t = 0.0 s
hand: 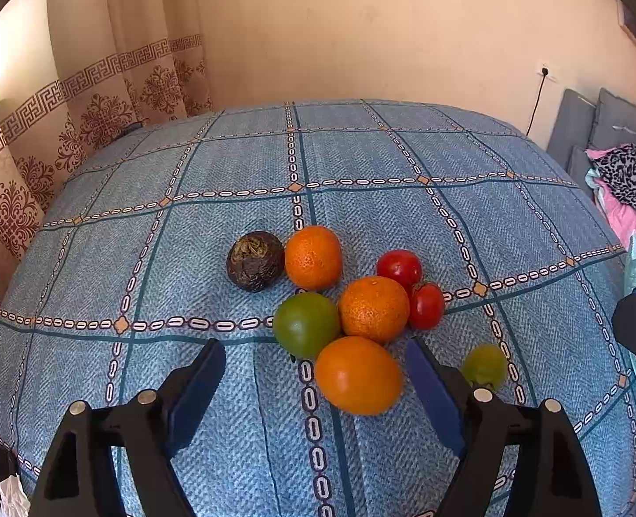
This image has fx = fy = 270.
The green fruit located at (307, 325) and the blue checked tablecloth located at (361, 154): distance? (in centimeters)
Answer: 21.5
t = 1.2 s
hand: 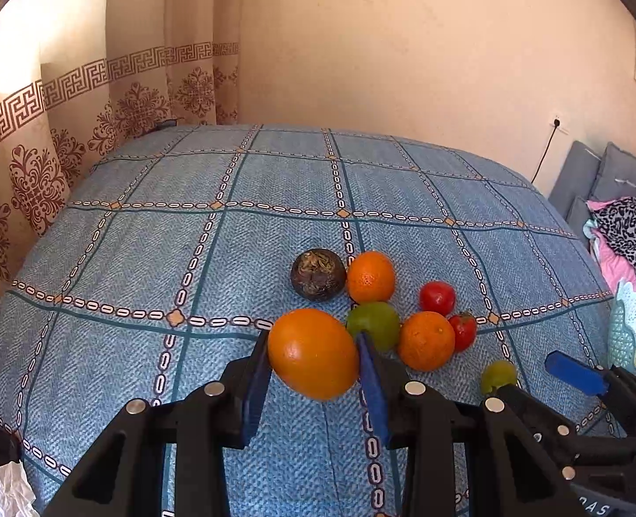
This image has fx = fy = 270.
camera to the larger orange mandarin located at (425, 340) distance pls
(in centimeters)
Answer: 14.9
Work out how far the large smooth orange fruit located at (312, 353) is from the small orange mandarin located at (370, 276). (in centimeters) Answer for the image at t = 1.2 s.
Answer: 9.0
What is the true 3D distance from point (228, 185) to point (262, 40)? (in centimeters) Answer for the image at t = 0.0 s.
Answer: 90.0
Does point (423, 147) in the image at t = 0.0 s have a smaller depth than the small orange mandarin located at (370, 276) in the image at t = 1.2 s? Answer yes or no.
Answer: No
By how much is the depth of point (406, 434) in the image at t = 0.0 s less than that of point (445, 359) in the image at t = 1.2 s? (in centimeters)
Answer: 3.5
